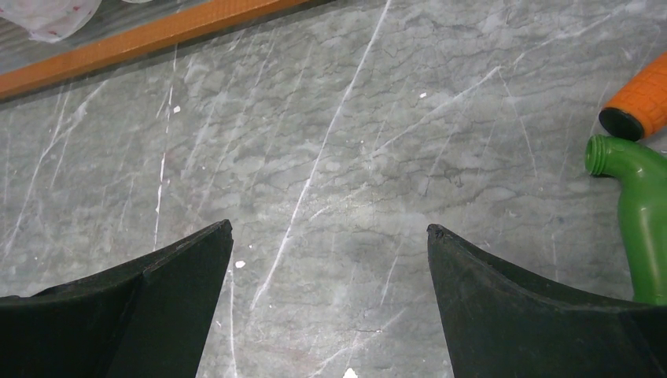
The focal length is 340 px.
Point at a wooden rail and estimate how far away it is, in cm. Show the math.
Pixel: (211, 16)
Edge pixels: (145, 24), (154, 50)
Apparent size = √((154 − 145)² + (50 − 24)²) = 28 px
True size ≈ 2.2 cm
Depth = focal length × true size / apparent size = 340 × 2.2 / 28 = 26.7 cm
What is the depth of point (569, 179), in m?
0.18
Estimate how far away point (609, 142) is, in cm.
16.4
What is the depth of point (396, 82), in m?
0.22
